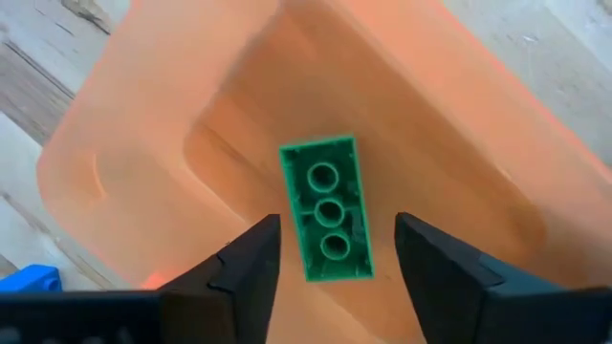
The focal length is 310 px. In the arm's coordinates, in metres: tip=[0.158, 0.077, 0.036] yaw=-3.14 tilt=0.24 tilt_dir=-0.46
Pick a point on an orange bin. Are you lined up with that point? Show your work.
Orange bin: at (143, 124)
Going straight down, the gripper lands at: (353, 186)
Error right in the picture ≈ -0.111 m
Error up in the picture ≈ 0.028 m
Picture right, in the arm's axes = (cos(yaw), sin(yaw)) = (cos(-3.14), sin(-3.14)) = (-1.000, -0.002)
Picture up, in the arm's axes = (-sin(yaw), cos(yaw)) = (0.002, -1.000)
Move = error right · picture right + error up · picture up = -0.111 · (-1.000, -0.002) + 0.028 · (0.002, -1.000) = (0.111, -0.028) m
Goal = tip + move = (0.158, 0.077) + (0.111, -0.028) = (0.269, 0.049) m
Distance to move = √(0.111² + (-0.028)²) = 0.114 m
Lined up (within 0.02 m)? 0.114 ≥ 0.02, so no
